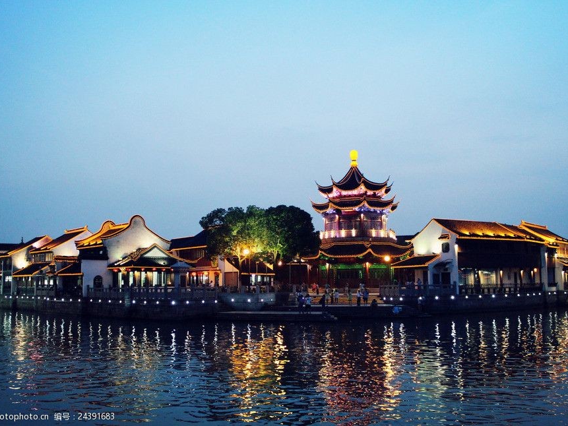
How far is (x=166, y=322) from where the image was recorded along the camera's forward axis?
175ft

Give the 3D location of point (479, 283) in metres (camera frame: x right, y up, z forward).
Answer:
(23.65, -8.49, 72.43)

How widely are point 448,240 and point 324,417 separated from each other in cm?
5463

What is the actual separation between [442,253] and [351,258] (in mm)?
10867

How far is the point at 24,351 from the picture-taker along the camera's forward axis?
3426cm

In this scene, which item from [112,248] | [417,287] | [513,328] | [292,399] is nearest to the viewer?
[292,399]

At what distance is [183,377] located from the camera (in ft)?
83.8

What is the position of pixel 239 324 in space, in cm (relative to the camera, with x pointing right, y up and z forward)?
(-372, -942, 5031)

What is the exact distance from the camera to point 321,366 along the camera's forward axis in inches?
1096

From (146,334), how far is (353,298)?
83.0ft

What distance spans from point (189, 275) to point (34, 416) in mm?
60070

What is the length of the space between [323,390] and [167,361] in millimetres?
10366

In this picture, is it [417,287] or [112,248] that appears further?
[112,248]

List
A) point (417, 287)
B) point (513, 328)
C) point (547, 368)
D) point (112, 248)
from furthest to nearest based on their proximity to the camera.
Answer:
point (112, 248)
point (417, 287)
point (513, 328)
point (547, 368)

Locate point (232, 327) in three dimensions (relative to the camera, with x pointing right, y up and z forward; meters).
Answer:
(-4.13, -9.19, 47.96)

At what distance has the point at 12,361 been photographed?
30.6 m

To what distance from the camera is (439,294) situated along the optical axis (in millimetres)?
60564

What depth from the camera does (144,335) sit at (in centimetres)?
4271

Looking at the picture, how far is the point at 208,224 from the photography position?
217 ft

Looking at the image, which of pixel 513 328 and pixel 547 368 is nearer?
pixel 547 368

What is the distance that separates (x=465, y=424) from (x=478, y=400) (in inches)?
124

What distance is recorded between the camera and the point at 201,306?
55.2 metres
